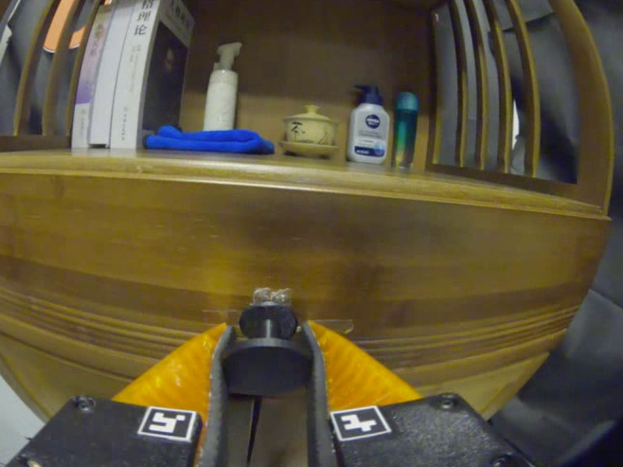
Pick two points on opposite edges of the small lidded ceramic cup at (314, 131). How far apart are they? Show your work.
Actual size ≈ 7.0 cm
Opposite edges: (285, 129), (336, 133)
Size in pixels = √((336 - 285)² + (133 - 129)²) = 51 px
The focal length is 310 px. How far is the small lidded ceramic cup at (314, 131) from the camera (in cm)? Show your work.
Depth = focal length × actual size / size in pixels = 310 × 7.0 / 51 = 42.5 cm
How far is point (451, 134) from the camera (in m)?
0.398
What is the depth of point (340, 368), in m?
0.096
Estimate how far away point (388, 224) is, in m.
0.125
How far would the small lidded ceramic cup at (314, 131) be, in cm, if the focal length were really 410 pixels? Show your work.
Depth = focal length × actual size / size in pixels = 410 × 7.0 / 51 = 56.3 cm
